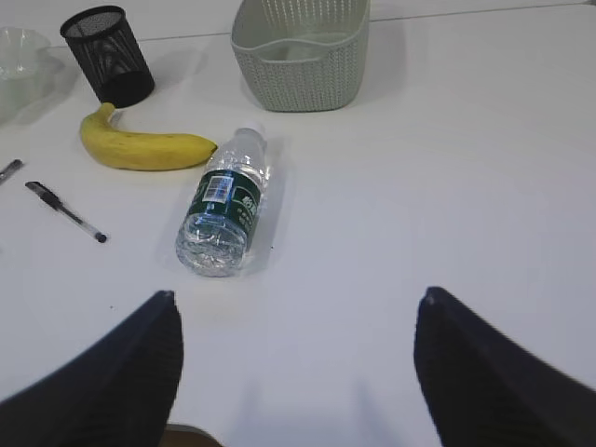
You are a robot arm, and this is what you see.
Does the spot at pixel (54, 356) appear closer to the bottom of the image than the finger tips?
Yes
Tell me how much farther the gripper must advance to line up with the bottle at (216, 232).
About 24.5 centimeters
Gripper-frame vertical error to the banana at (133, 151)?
Down by 8.4 centimeters
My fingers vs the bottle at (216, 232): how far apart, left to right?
Left by 6.3 centimeters
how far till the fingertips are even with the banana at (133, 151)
About 39.7 centimeters
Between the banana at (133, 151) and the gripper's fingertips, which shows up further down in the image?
The gripper's fingertips
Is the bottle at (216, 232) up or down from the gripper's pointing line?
Down
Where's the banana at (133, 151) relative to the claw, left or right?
Left
